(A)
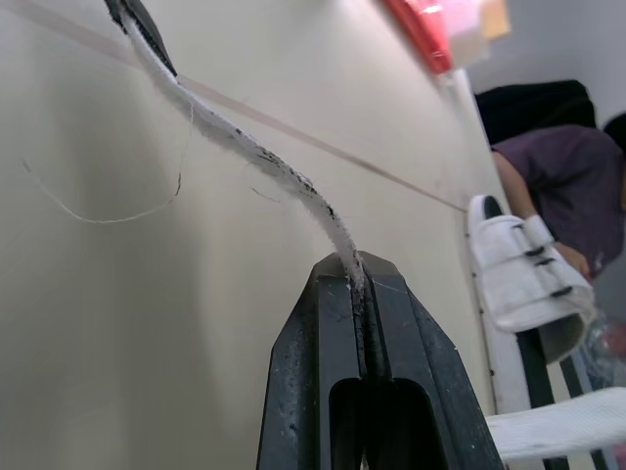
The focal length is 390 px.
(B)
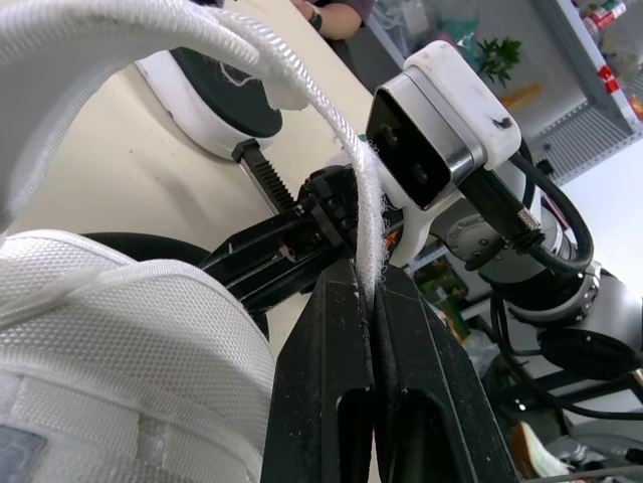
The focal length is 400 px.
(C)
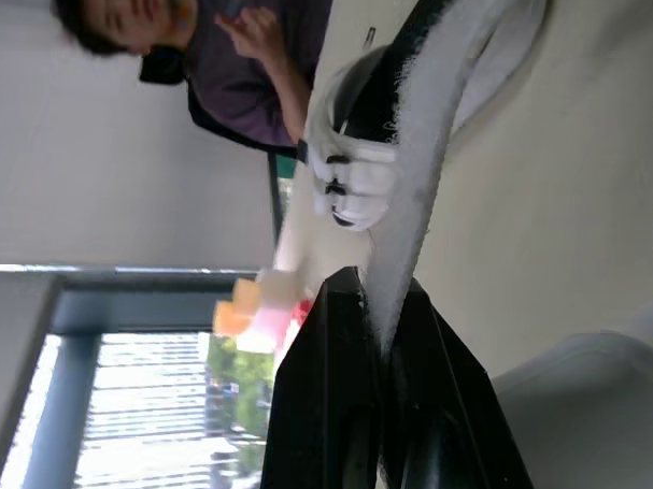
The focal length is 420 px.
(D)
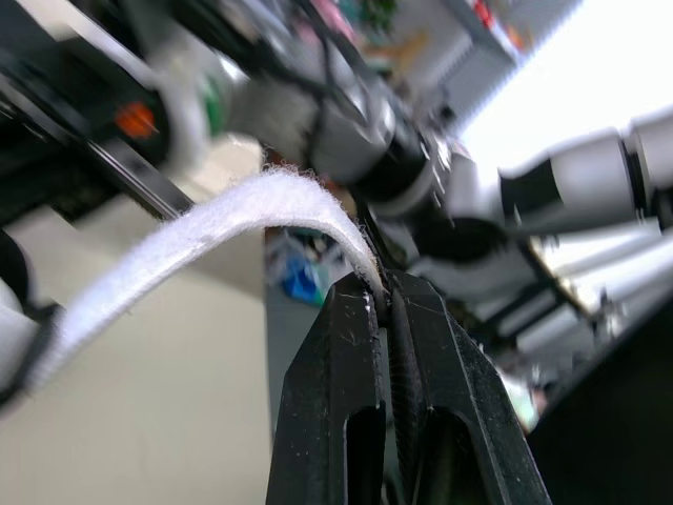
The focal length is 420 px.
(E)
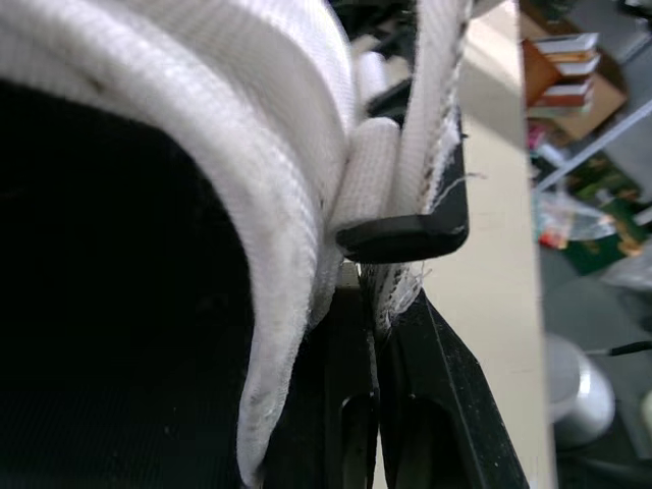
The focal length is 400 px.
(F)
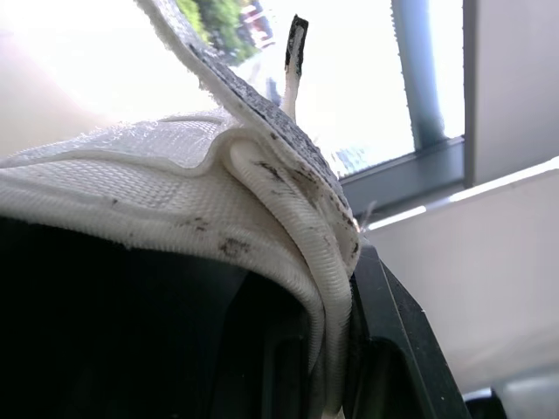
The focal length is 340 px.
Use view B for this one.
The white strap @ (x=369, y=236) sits eight centimetres from the camera.
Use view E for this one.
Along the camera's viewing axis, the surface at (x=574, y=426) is twenty-eight centimetres out.
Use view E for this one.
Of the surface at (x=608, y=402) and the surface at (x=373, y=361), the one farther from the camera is the surface at (x=608, y=402).
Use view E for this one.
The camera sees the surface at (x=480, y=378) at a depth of six centimetres.
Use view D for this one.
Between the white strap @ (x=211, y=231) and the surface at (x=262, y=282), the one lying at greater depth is the surface at (x=262, y=282).
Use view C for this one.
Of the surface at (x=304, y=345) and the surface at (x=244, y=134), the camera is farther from the surface at (x=244, y=134).
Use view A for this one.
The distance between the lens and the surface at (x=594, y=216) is ninety-two centimetres.
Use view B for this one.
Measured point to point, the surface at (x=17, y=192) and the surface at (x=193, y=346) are six centimetres apart.
